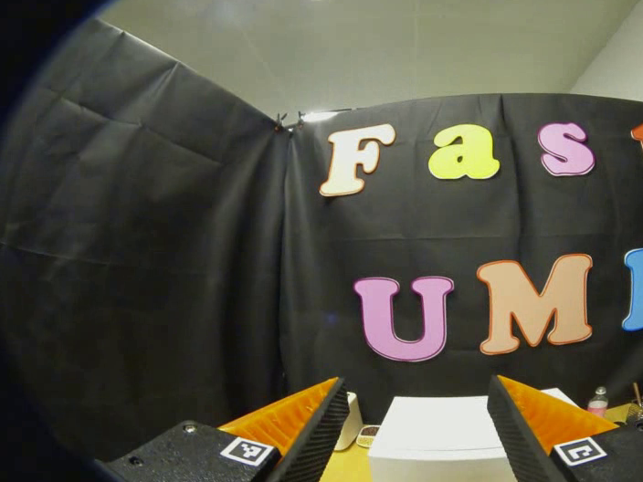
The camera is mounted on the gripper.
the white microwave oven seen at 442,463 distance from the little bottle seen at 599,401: 61.0 cm
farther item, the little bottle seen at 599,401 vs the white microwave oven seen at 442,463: The little bottle
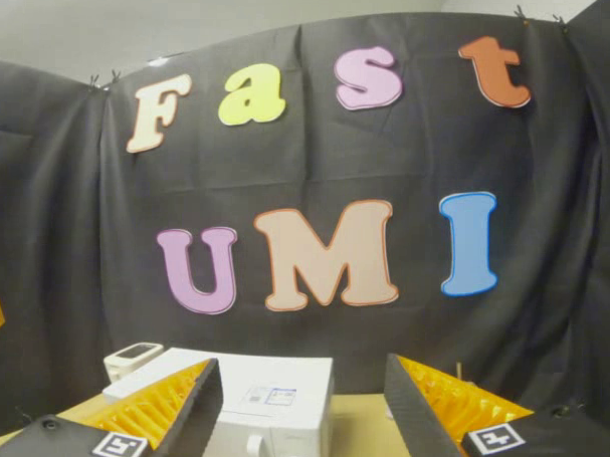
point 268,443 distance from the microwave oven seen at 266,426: 4.2 cm
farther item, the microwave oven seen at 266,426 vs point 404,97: Point 404,97
